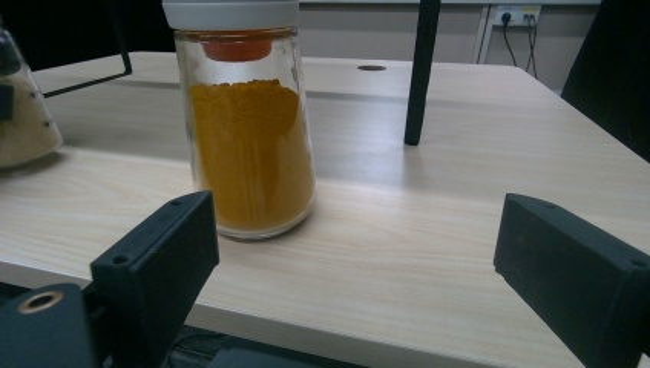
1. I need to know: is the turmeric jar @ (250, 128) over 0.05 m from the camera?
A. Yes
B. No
A
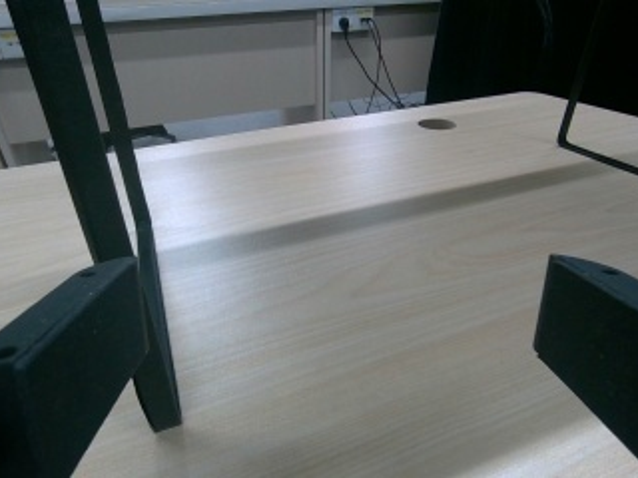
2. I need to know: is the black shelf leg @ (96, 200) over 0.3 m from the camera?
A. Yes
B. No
B
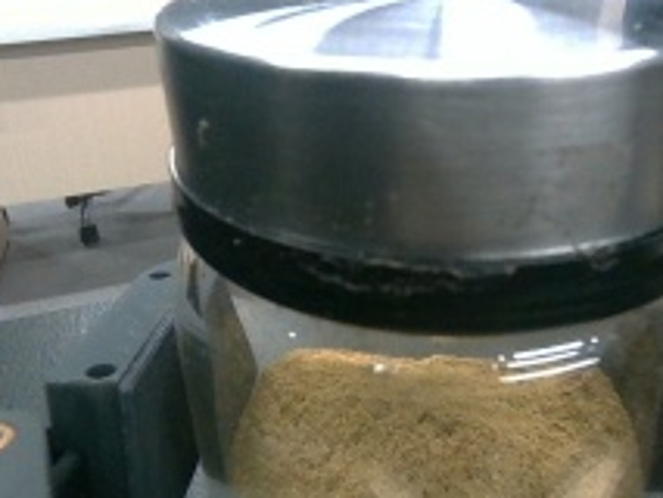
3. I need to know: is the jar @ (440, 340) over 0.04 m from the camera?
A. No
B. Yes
B
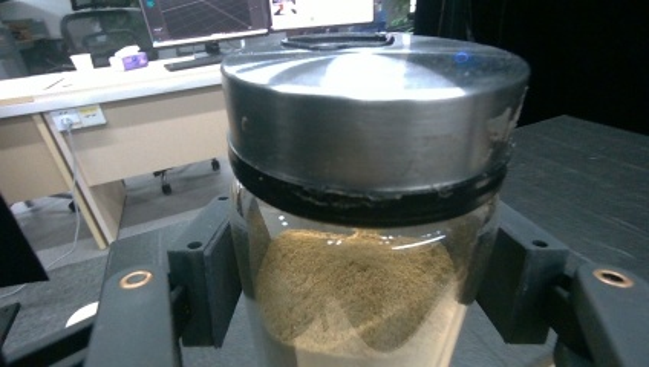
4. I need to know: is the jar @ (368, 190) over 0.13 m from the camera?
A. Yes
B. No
B
